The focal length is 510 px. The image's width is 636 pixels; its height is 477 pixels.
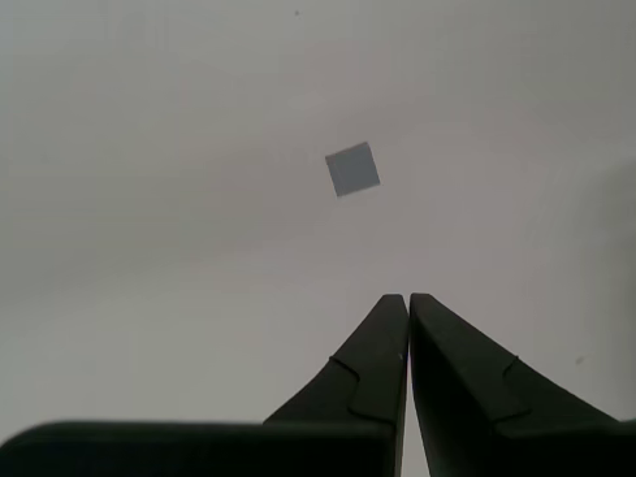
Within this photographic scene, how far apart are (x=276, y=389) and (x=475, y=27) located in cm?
20.9

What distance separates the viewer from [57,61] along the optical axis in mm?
311

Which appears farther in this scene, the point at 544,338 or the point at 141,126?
the point at 141,126

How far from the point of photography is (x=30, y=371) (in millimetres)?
284

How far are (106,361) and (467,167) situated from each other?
21.2 centimetres

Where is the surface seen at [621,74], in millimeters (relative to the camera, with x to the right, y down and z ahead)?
(147, -80, 235)

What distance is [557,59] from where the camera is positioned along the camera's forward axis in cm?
24.4

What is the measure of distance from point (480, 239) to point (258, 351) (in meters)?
0.123

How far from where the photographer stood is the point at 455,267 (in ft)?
0.794

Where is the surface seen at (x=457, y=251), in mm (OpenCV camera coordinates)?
(67, 6, 243)

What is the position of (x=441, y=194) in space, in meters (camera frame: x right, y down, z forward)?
(0.061, -0.022, 0.249)

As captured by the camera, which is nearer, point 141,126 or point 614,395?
point 614,395

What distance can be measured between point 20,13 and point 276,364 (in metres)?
0.266

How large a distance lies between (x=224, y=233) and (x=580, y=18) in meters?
0.212

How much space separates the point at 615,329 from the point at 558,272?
0.035 metres

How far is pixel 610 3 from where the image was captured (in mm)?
241

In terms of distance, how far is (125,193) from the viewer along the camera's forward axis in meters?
0.287

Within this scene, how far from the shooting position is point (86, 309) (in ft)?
0.926

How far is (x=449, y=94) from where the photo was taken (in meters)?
0.255

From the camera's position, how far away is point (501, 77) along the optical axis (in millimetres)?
249

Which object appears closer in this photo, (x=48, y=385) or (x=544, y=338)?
(x=544, y=338)
